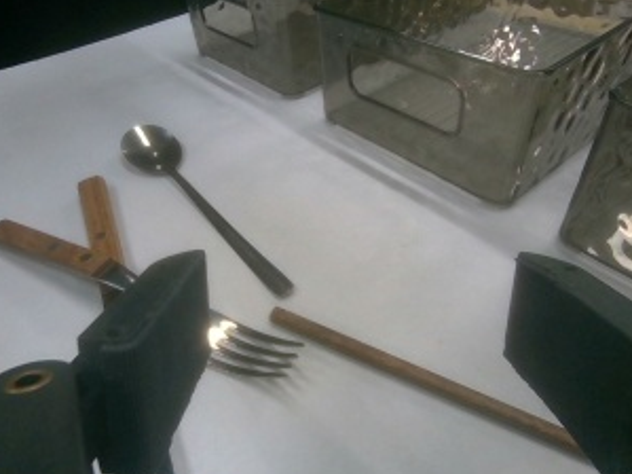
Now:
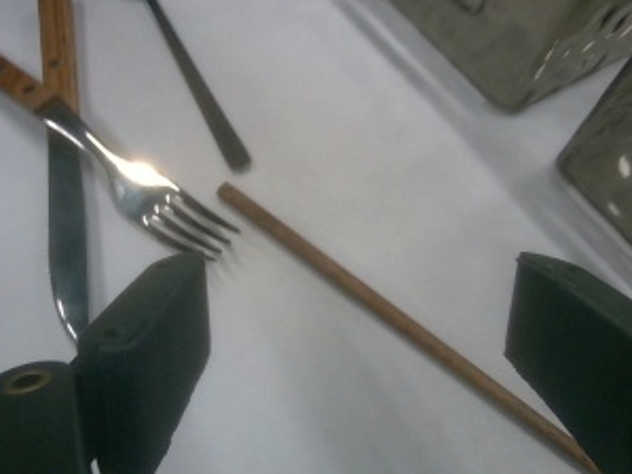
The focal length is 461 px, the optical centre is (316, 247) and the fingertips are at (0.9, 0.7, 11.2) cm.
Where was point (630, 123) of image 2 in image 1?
[614, 188]
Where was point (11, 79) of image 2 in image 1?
[67, 253]
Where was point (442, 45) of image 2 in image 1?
[430, 166]
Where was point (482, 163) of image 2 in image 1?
[497, 250]
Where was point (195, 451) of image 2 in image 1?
out of view
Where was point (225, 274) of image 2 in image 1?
[293, 389]
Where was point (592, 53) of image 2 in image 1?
[553, 150]
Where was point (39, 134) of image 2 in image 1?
[92, 297]
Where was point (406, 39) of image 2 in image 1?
[398, 167]
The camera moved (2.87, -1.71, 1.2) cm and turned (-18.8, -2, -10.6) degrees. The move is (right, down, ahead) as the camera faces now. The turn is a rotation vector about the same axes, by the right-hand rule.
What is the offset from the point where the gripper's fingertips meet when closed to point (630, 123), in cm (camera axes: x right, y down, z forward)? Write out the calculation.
Match in image 1: (614, 188)
Lens distortion: small
Without the rotation = (614, 188) rotated by (18.8, 2, 10.6) degrees = (685, 86)
Parallax in x = 685 − 630 = 55 px
Pixels from centre = 685 − 316 = 369 px
Depth = (focal length × move right − pixels from centre × move ahead) / parallax = (461 × 2.87 − 369 × 1.2) / 55 = (1323.07 − 442.8) / 55 = 880.27 / 55 = 16.0 cm
Right of the camera ≈ 11.1 cm
Down from the camera ≈ -4.3 cm
Offset = (right, down, depth) − fingertips = (11.1, -4.3, 16.0) − (0.9, 0.7, 11.2) = (10.2, -5.0, 4.8) cm
Between the fingers? no
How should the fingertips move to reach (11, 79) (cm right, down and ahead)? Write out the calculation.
Match in image 1: (67, 253)
Lens distortion: small
Without the rotation = (67, 253) rotated by (18.8, 2, 10.6) degrees = (89, 51)
Parallax in x = 89 − 11 = 78 px
Pixels from centre = 89 − 316 = -227 px
Depth = (focal length × move right − pixels from centre × move ahead) / parallax = (461 × 2.87 − (-227) × 1.2) / 78 = (1323.07 − (-272.4)) / 78 = 1595.47 / 78 = 20.5 cm
Right of the camera = (x − centre x) × depth / focal length = (11 − 316) × 20.5 / 461 = -13.6 cm
Down from the camera = (y − centre y) × depth / focal length = (79 − 247) × 20.5 / 461 = -7.5 cm
Offset = (right, down, depth) − fingertips = (-13.6, -7.5, 20.5) − (0.9, 0.7, 11.2) = (-14.5, -8.2, 9.3) cm
Between the fingers? no
